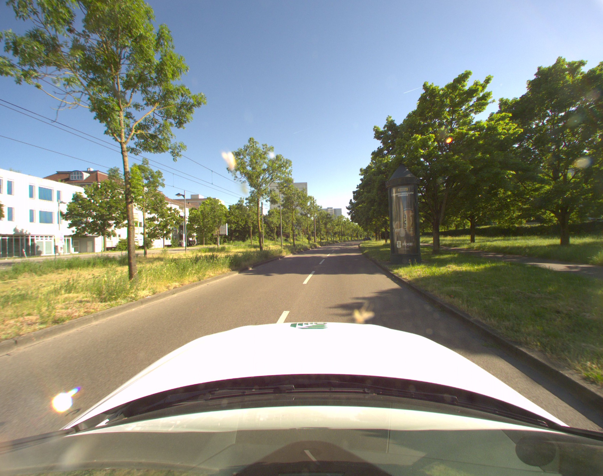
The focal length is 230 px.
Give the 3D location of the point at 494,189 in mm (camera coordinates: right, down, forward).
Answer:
(14092, -3512, 16823)

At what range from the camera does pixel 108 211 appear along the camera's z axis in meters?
29.3

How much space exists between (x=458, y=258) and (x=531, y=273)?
16.7 ft

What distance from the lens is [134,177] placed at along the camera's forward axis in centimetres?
651

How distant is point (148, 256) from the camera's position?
18.0m

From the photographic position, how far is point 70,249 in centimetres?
3617

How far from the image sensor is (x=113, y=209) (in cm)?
2936

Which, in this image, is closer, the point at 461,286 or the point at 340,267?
the point at 461,286

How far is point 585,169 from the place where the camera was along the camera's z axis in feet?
41.6

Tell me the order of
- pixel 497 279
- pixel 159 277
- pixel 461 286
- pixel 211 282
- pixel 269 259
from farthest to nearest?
pixel 269 259
pixel 211 282
pixel 159 277
pixel 497 279
pixel 461 286

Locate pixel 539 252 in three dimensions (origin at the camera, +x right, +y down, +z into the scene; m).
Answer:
(12.36, 0.80, 11.91)

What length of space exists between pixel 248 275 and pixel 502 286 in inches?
324

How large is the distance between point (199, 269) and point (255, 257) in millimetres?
4981

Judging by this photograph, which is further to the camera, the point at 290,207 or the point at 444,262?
the point at 290,207

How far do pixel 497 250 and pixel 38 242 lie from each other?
175ft

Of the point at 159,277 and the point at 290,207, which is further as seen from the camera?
the point at 290,207

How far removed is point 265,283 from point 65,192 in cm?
4602

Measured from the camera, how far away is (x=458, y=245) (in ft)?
76.7

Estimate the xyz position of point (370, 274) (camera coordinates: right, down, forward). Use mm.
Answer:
(2703, 1559, 9467)

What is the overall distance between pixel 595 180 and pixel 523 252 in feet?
18.0

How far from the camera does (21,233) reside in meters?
29.5

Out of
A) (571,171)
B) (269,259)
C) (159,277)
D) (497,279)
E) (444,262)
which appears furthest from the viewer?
(571,171)

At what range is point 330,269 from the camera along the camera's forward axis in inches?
431
